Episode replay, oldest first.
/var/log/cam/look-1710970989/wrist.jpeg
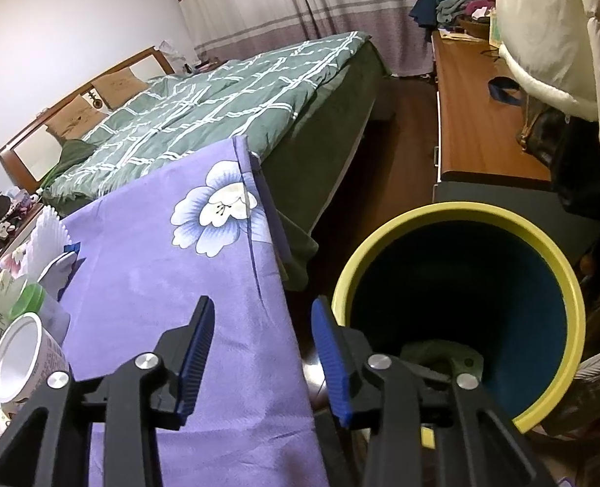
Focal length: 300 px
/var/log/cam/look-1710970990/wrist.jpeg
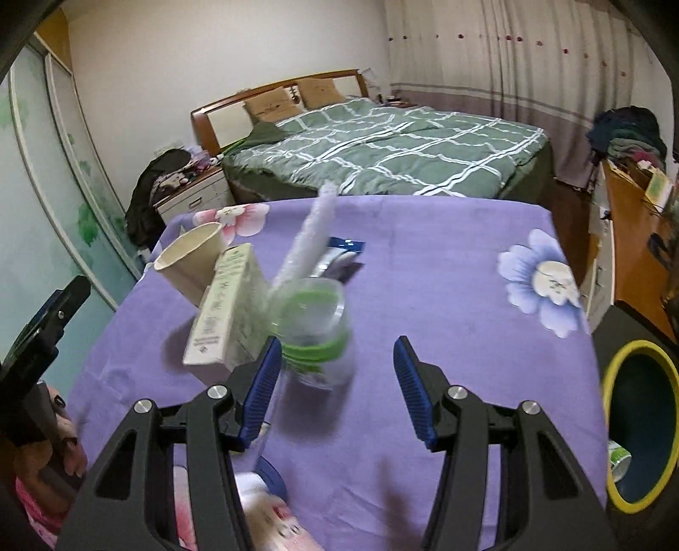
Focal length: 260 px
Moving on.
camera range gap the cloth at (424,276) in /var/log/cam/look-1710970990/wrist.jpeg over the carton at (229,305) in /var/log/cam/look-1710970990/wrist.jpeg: 3.2 inches.
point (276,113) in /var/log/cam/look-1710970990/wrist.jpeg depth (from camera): 73.5 inches.
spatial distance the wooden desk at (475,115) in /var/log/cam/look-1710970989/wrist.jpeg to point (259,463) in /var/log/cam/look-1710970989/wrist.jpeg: 32.0 inches.
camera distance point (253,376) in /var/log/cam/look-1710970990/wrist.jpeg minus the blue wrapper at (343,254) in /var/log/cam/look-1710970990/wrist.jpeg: -6.9 inches.
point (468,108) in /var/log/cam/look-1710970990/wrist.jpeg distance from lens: 85.7 inches.
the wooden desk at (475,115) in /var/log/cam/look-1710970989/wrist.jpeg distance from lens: 24.6 inches.
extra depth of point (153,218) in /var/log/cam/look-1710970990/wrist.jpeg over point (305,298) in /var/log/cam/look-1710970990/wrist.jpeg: 54.8 inches.
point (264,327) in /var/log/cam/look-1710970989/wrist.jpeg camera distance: 7.8 inches.
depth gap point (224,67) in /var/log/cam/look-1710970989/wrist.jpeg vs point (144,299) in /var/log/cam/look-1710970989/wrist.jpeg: 69.0 inches.
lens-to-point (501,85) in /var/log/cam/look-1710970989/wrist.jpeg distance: 25.5 inches.
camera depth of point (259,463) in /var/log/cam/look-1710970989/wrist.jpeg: 5.2 inches.
